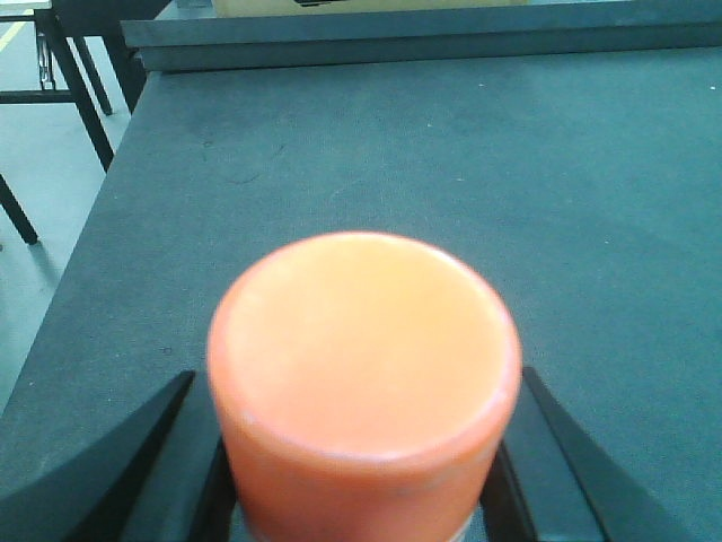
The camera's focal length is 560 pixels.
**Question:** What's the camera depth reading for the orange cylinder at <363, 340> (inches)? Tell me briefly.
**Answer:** Maybe 3.3 inches.

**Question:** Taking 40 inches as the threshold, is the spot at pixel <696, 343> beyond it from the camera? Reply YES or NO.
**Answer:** NO

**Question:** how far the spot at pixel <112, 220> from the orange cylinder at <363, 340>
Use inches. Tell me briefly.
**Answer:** Roughly 24.0 inches.

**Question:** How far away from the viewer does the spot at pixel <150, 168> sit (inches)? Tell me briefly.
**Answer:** The depth is 27.3 inches.

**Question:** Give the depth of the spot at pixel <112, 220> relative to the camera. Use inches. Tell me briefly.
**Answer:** I'd say 24.8 inches.

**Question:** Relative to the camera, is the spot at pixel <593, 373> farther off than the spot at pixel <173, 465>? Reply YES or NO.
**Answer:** YES

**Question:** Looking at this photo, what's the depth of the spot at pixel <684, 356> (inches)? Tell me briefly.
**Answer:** 18.7 inches or so.

